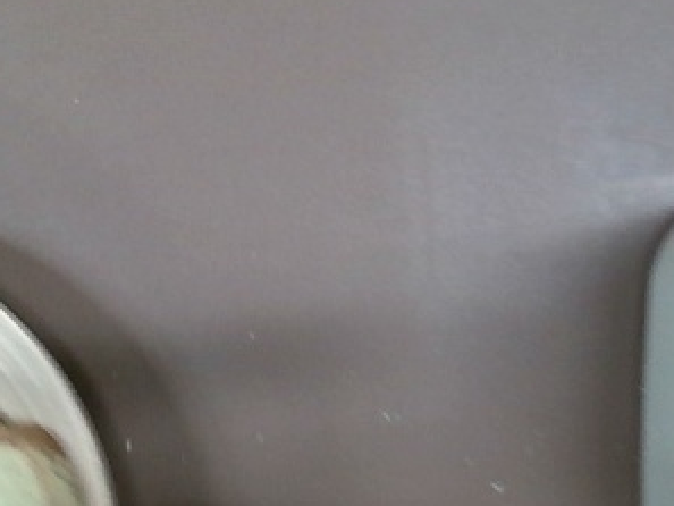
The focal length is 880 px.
How much distance separates the camera from point (x=157, y=237)?
41.0 cm
Now find how far point (x=427, y=443) is from point (x=509, y=264).
8.8 cm
Estimate the camera's range to point (x=182, y=253).
40.8 cm
what is distance of point (x=509, y=264) to the camera
38.7 cm
Where along the depth axis is point (x=166, y=266), counting from the camera?
40.9 cm
Give the depth of point (x=418, y=69) relative to the camera.
39.5 cm
